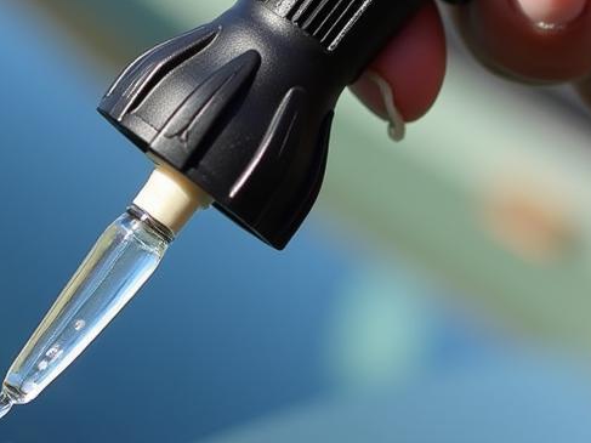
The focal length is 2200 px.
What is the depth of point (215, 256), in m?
0.333
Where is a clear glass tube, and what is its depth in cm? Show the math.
Location: (89, 302)
Edge pixels: (11, 398), (153, 220)
Span in pixels = sqrt((153 - 11)^2 + (398 - 220)^2) = 228 px
True span ≈ 2.6 cm
Depth = focal length * true span / span in pixels = 2200 * 2.6 / 228 = 25.1 cm
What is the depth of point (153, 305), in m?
0.312
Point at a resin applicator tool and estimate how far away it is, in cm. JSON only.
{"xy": [316, 46], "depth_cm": 25.1}
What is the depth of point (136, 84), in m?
0.243
